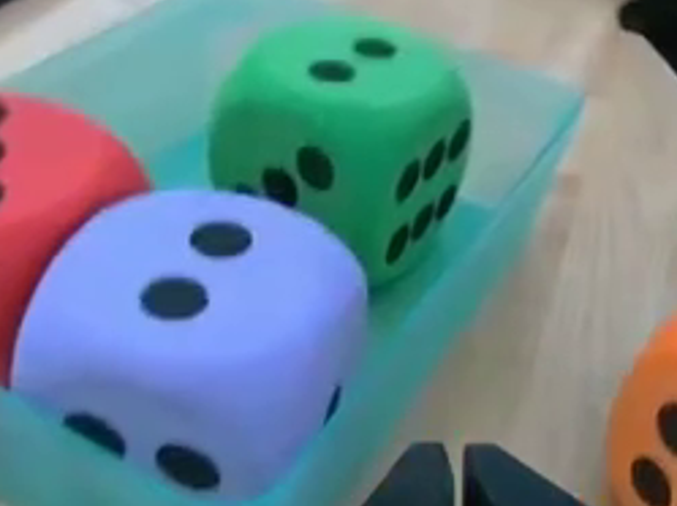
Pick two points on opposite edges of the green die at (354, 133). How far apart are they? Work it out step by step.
Real size: about 9.9 cm
Opposite edges: (240, 60), (455, 197)
Size in the image = sqrt((455 - 240)^2 + (197 - 60)^2) = 255 px
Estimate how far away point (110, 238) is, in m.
0.235
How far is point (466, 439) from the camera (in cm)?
30.5
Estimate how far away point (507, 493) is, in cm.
9.0
